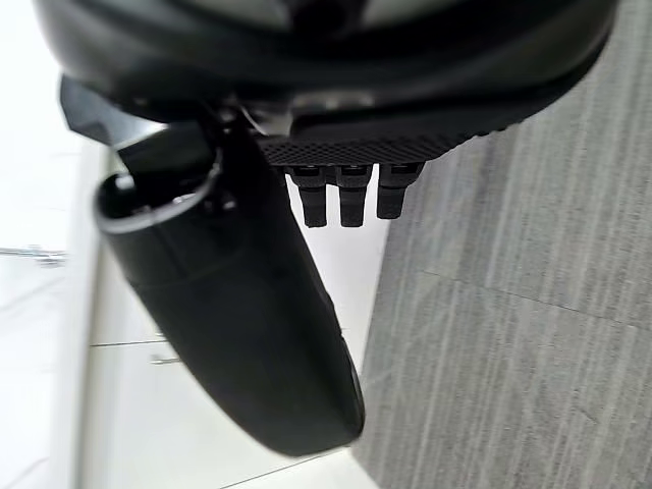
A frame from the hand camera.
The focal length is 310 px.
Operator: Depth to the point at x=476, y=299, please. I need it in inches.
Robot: Around 27.4 in.
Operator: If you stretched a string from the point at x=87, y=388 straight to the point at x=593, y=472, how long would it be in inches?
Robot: Around 35.6 in.
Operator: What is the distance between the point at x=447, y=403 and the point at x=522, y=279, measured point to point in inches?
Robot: Around 13.4 in.
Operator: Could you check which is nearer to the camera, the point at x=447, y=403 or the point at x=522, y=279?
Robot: The point at x=522, y=279.
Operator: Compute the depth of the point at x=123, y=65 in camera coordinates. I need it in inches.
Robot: Around 1.7 in.
